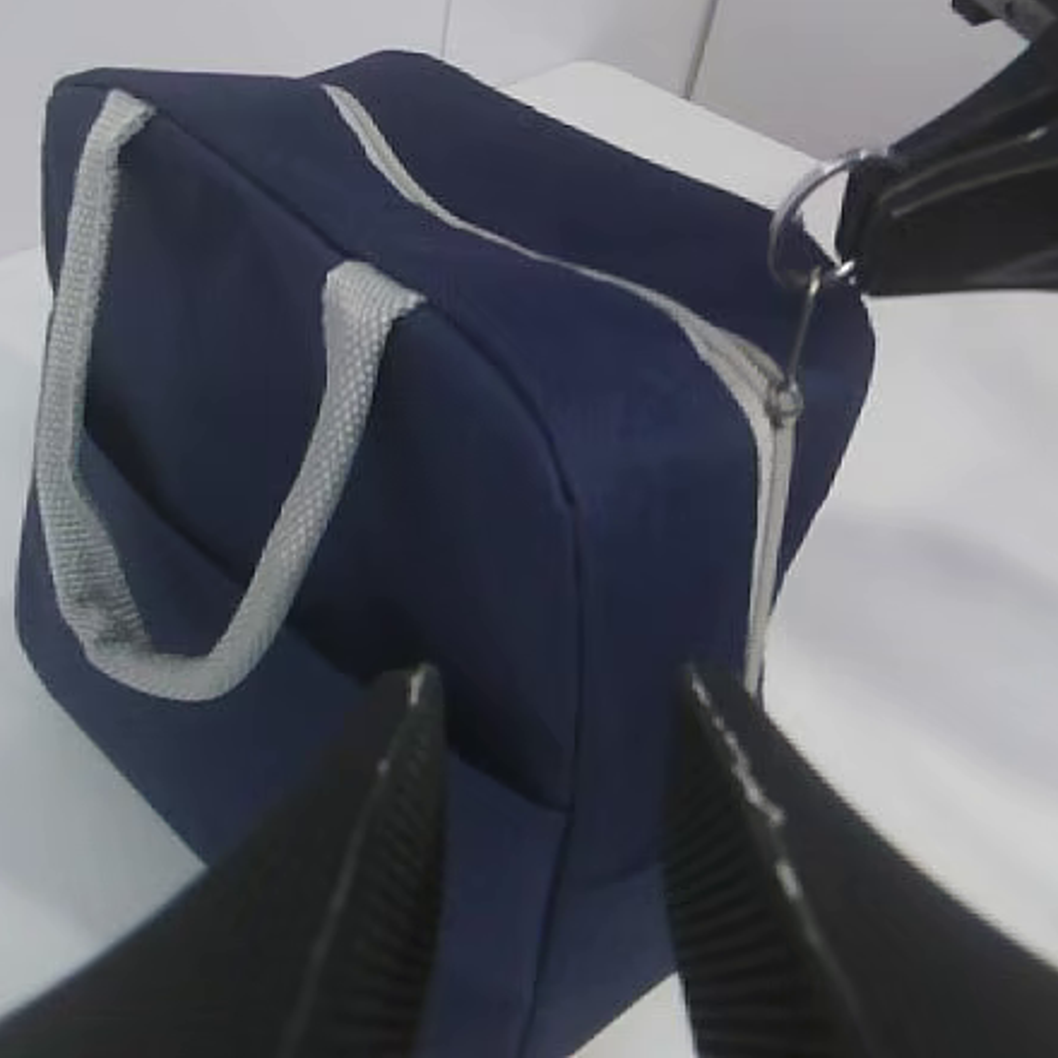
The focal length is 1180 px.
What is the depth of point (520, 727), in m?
0.241
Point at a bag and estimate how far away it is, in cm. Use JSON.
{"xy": [378, 414], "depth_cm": 23.9}
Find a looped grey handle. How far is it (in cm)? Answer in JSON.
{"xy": [369, 301], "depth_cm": 22.9}
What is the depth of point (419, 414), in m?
0.230
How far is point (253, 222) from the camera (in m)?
0.255
